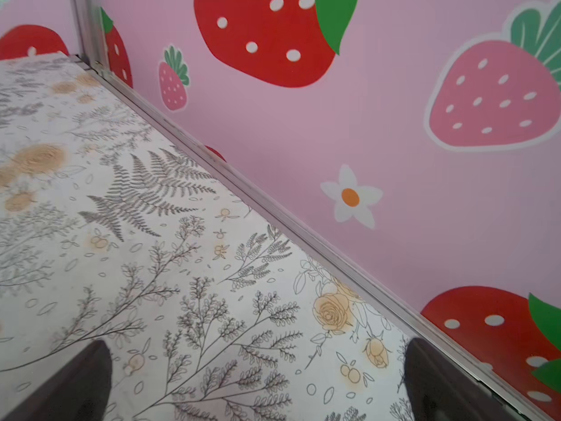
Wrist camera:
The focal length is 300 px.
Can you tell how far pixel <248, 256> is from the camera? ~257 millimetres
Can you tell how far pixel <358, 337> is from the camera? ~233 millimetres
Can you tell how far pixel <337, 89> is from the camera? ~251 millimetres
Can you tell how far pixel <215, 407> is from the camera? ~183 millimetres
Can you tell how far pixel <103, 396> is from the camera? ~91 millimetres
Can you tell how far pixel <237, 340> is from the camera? ~210 millimetres
